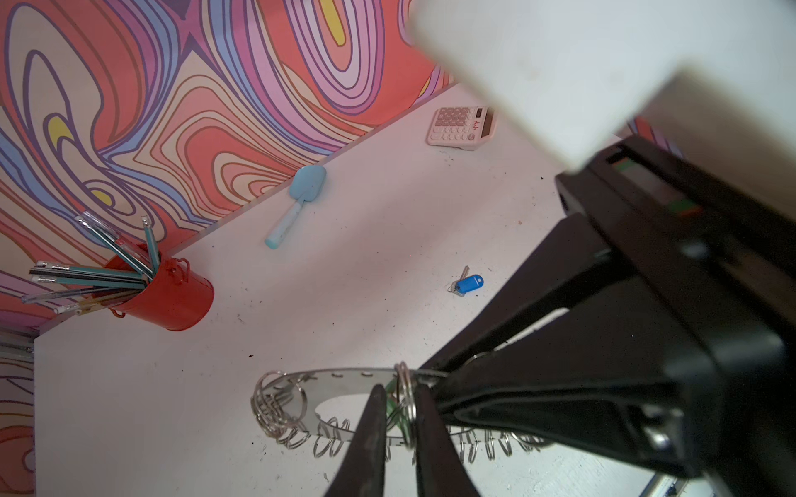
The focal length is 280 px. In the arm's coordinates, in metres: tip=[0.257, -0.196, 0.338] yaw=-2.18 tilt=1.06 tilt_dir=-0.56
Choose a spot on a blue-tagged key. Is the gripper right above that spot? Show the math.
Blue-tagged key: at (471, 283)
Spot straight below the gripper: (418, 435)
Gap right in the image ≈ 0.095 m
Gap up in the image ≈ 0.194 m
Image right, in the arm's axes = (cos(yaw), sin(yaw)) = (cos(-2.18), sin(-2.18)) = (-0.572, -0.820)
Image up, in the arm's axes = (-sin(yaw), cos(yaw)) = (0.820, -0.572)
Move = gap right × image right + gap up × image up = 0.095 × (-0.572, -0.820) + 0.194 × (0.820, -0.572) = (0.105, -0.189) m
New position = tip + move = (0.257, -0.196) + (0.105, -0.189) = (0.362, -0.385) m
Length of the move = √(0.105² + (-0.189)²) = 0.216 m
Lined up (within 0.02 m)? 0.216 ≥ 0.02, so no
